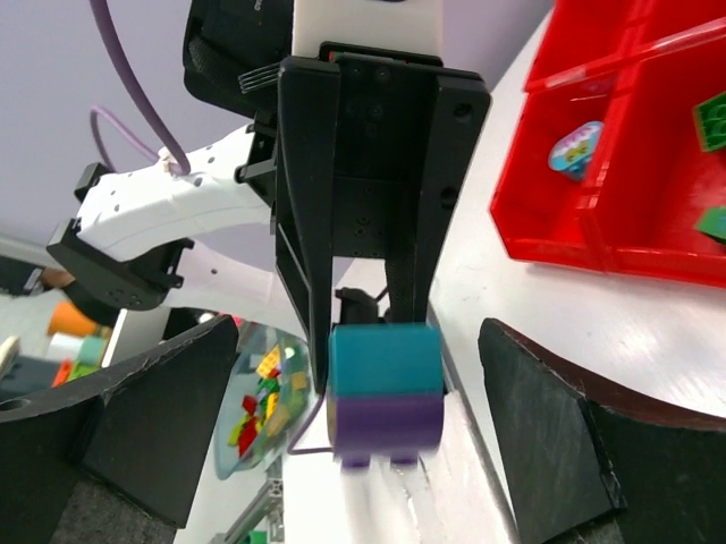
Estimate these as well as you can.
1. Estimate the distance between the camera and the spot at pixel <243, 309>. (Unit: inches)
About 19.5 inches.
2. Estimate the distance between the camera and the spot at pixel <526, 236>. (Unit: inches)
About 19.0 inches.
3. Estimate the distance between the camera and the spot at pixel <58, 86>. (Unit: inches)
About 24.0 inches.
